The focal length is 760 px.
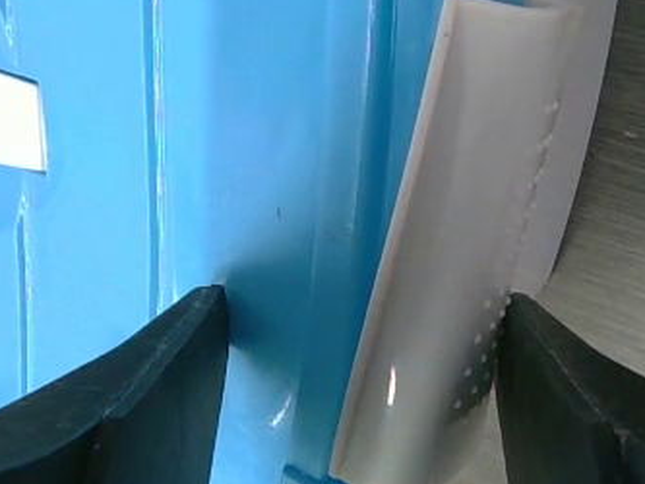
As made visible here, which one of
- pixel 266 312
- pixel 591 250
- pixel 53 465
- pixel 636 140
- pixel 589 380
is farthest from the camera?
pixel 591 250

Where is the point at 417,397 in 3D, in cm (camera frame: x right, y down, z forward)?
(1.6, 2.5, 12.4)

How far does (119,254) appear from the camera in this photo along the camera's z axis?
161 mm

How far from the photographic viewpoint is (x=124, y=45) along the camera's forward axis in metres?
0.142

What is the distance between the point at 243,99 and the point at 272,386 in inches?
2.05

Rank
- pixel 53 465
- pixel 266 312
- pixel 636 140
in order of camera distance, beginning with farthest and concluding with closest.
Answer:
pixel 636 140
pixel 266 312
pixel 53 465

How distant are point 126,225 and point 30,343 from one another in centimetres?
5.2

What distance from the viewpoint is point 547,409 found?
0.100 metres

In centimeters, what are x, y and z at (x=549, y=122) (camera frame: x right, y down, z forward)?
(3.5, -1.8, 11.4)

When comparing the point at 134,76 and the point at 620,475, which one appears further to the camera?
the point at 134,76

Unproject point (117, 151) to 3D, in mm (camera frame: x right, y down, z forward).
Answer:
(-40, -18, 152)

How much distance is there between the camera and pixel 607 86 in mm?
263

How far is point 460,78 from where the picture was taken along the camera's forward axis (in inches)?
4.01

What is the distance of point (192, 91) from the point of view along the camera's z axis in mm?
135

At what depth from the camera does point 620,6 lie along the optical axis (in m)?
0.252

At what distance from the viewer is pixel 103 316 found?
169 mm

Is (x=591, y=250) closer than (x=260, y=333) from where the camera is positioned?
No

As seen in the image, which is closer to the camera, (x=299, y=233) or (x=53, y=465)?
(x=53, y=465)

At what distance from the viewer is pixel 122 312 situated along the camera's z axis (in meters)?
0.165

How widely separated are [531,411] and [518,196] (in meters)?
0.032

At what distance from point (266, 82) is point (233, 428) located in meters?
0.069

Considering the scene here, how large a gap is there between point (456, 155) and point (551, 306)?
210 millimetres

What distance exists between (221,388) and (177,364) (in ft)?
0.111
